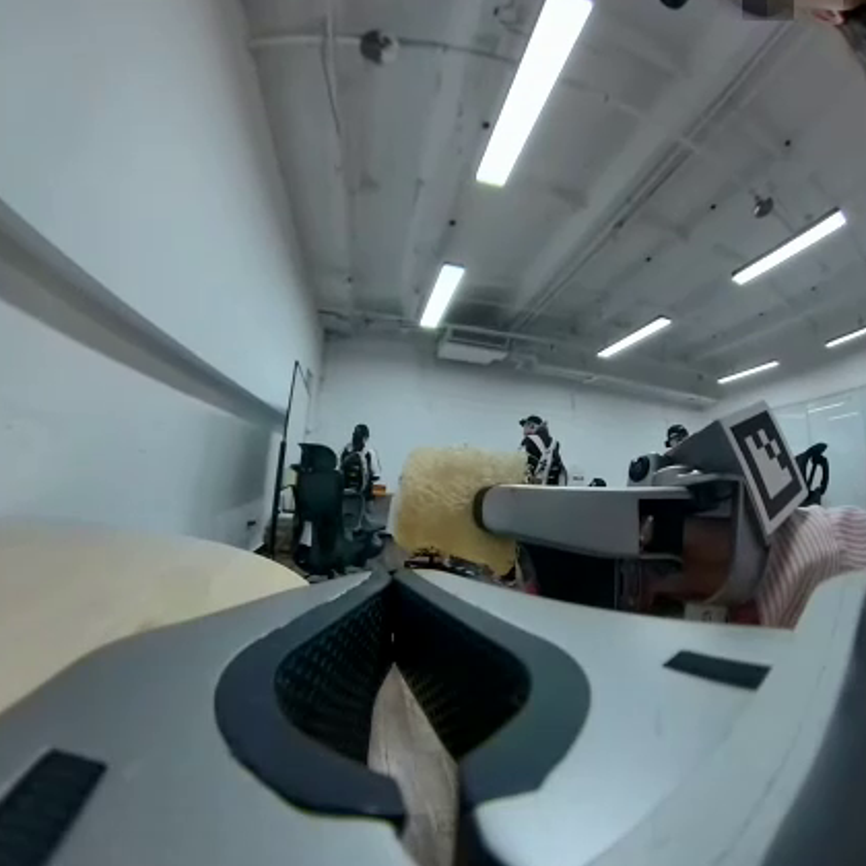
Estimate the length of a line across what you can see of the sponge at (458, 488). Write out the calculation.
Actual size ≈ 6.3 cm
Endpoints: (451, 558), (464, 445)
Size in the image = √((464 - 451)² + (558 - 445)²) = 114 px
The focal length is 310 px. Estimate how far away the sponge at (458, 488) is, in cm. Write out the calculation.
Distance = focal length × actual size / size in the image = 310 × 6.3 / 114 = 17.1 cm
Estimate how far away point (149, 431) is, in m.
1.184
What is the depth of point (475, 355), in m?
4.356
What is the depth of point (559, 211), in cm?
232.0
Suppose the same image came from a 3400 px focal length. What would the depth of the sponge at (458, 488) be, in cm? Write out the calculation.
Distance = focal length × actual size / size in the image = 3400 × 6.3 / 114 = 187.9 cm
